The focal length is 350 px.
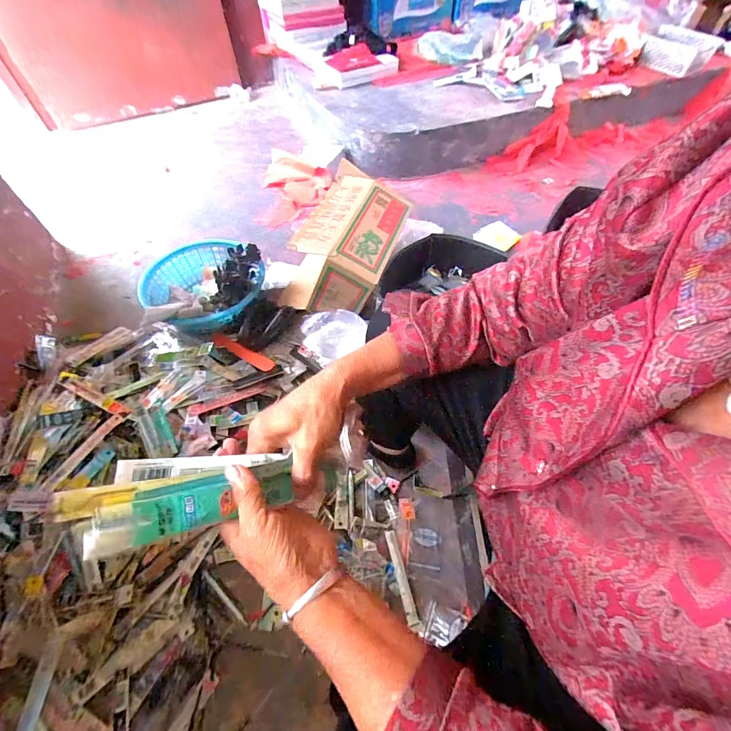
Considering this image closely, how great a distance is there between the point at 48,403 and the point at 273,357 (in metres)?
0.469

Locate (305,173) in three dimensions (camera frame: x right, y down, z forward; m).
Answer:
(-0.226, -0.727, 1.335)

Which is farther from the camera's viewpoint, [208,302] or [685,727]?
[208,302]

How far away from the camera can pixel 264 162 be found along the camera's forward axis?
148.3 centimetres

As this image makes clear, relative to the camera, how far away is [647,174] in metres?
0.173

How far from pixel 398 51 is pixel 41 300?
173.2cm

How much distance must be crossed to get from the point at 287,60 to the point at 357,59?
0.432m

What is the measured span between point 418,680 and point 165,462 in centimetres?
22.2

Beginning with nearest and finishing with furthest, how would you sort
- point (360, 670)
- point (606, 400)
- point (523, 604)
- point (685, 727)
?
point (685, 727), point (606, 400), point (360, 670), point (523, 604)

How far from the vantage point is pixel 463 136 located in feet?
4.171

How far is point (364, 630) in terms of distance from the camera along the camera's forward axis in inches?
9.23

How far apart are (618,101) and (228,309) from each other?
184.4 cm

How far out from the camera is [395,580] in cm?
63.8

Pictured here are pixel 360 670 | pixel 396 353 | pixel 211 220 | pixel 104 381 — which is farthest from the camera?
pixel 211 220

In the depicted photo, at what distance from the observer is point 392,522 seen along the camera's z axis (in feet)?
2.254

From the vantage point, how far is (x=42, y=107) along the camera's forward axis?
5.141ft

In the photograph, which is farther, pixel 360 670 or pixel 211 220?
pixel 211 220

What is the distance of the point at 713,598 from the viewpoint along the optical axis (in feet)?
0.436

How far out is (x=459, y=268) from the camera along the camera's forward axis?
96.6 cm

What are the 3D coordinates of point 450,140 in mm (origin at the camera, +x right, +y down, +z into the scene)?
(308, -817, 1277)

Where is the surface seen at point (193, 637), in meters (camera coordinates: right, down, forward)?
(-0.299, 0.474, 0.613)

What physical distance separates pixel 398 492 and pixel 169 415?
0.523m
